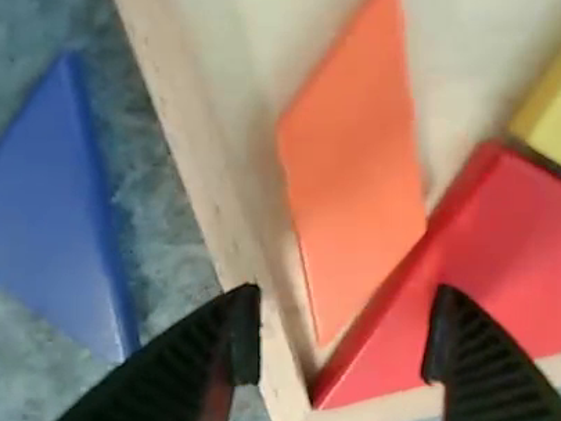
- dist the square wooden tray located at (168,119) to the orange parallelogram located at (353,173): 36 mm
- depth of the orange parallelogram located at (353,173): 118 mm
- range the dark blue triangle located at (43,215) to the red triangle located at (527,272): 96 mm
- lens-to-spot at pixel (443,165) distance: 124 mm
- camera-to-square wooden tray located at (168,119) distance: 114 mm
